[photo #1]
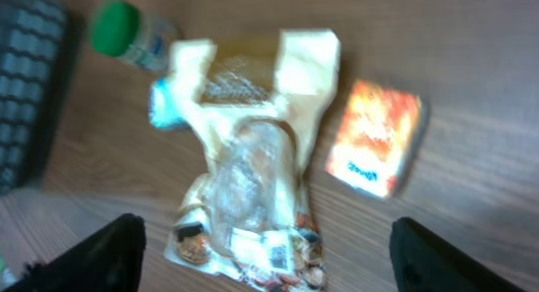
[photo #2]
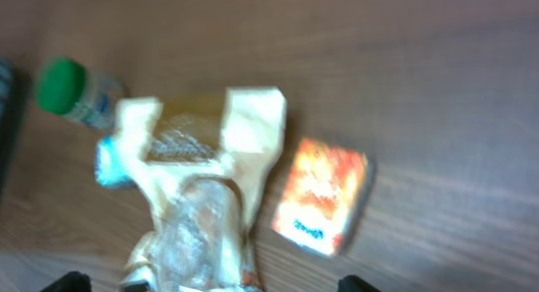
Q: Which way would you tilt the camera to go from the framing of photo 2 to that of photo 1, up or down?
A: down
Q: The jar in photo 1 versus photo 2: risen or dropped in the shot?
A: risen
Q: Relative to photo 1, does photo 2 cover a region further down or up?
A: up
